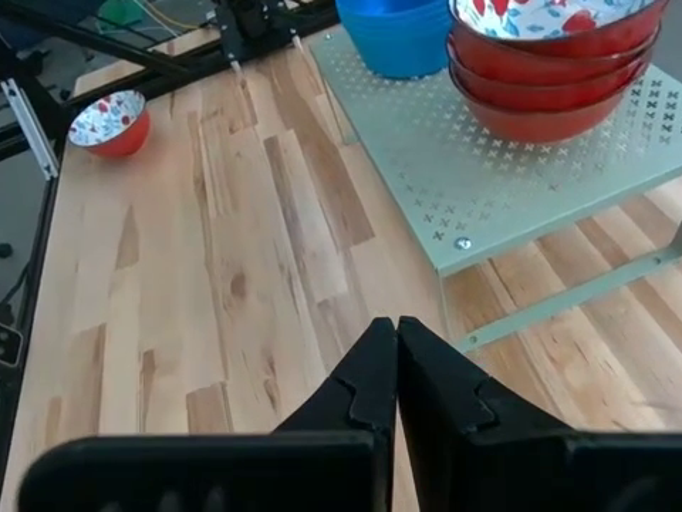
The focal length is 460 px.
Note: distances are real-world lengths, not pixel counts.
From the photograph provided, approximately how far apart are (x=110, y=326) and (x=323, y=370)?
0.254 metres

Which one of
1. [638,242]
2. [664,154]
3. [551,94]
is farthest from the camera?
[638,242]

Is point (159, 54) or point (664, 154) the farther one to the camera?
point (159, 54)

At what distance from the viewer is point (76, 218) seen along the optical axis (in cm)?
64.0

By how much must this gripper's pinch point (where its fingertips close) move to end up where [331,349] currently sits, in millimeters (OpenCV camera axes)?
(-22, 66, 313)

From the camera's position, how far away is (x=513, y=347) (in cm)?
37.8

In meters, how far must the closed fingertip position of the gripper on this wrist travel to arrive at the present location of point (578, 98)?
0.211

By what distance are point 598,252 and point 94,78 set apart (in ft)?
2.871

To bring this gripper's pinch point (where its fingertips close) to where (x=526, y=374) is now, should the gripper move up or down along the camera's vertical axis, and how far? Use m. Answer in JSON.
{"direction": "down", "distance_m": 0.075}

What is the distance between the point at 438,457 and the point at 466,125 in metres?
0.315

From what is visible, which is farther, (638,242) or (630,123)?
(638,242)

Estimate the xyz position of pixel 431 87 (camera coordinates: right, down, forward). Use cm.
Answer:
(7.6, -14.1, 38.5)

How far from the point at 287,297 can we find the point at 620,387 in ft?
0.978

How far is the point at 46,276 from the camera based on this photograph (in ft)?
1.923

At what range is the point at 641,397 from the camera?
0.331 m

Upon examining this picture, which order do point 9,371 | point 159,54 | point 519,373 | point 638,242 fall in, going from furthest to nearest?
point 159,54 → point 9,371 → point 638,242 → point 519,373

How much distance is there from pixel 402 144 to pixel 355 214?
0.164 m

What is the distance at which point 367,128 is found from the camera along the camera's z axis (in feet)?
1.229

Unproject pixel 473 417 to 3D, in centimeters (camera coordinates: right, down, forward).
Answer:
(1.8, 2.1, 6.1)

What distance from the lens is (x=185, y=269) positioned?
529 mm

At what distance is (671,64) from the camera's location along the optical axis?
1.732 metres

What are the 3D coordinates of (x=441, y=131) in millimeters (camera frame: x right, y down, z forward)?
(76, -94, 351)

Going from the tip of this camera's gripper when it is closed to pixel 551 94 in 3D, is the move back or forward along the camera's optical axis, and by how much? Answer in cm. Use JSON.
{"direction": "forward", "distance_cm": 13.9}

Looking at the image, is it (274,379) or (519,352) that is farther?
(274,379)

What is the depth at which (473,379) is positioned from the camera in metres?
0.073

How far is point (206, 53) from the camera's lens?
2.587 feet

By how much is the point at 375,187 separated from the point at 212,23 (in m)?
0.554
